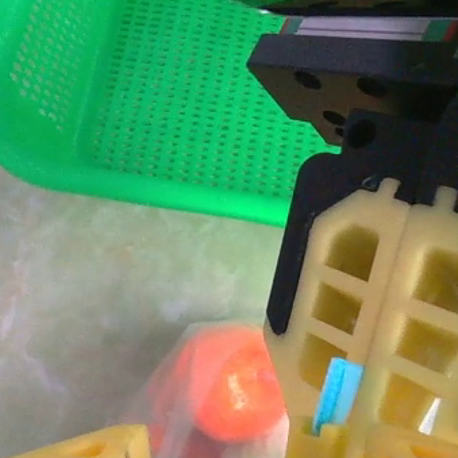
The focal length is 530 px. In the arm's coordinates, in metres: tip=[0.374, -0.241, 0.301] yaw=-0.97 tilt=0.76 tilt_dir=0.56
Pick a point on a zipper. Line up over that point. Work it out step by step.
Zipper: pixel (335, 393)
Spot straight below the gripper: (240, 394)
Gap right in the picture: about 0.015 m
Gap up in the picture: about 0.004 m
Picture right, in the arm's axes = (cos(yaw), sin(yaw)) = (cos(-0.97), sin(-0.97)) = (0.565, -0.825)
Picture up, in the arm's axes = (-sin(yaw), cos(yaw)) = (0.825, 0.565)
Move = gap right * picture right + gap up * picture up = 0.015 * (0.565, -0.825) + 0.004 * (0.825, 0.565) = (0.012, -0.010) m
New position = tip + move = (0.374, -0.241) + (0.012, -0.010) = (0.386, -0.251) m
Distance to move = sqrt(0.012^2 + (-0.010)^2) = 0.016 m
Lined up before moving (within 0.02 m)? 0.016 < 0.02, so yes
